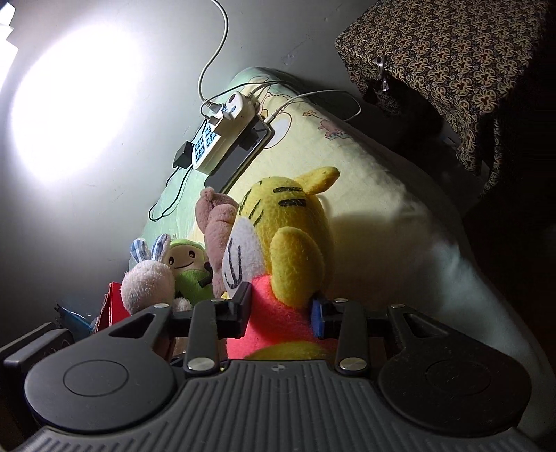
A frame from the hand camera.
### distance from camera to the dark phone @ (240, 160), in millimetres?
403 millimetres

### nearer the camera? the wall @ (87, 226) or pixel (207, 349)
Pixel (207, 349)

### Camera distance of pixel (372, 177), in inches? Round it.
9 inches

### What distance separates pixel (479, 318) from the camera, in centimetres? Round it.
13 centimetres

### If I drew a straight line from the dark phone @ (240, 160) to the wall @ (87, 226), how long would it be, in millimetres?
651 millimetres

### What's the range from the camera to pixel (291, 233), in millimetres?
116 millimetres

